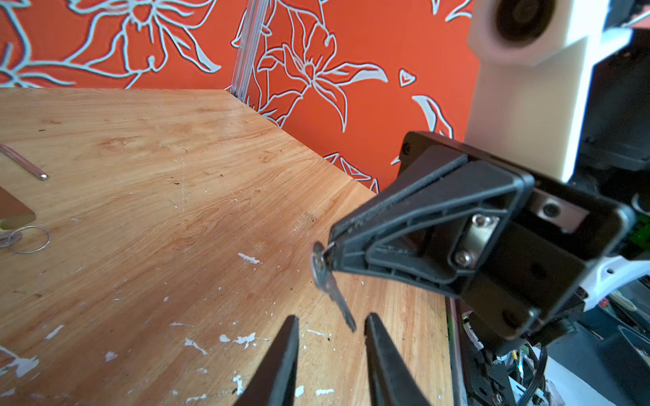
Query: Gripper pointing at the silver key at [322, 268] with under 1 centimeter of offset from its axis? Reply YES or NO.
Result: NO
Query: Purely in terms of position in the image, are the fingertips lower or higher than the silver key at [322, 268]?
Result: lower
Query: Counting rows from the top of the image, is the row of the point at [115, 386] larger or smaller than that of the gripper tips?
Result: larger
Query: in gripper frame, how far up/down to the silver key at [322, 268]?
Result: 1.0 inches up
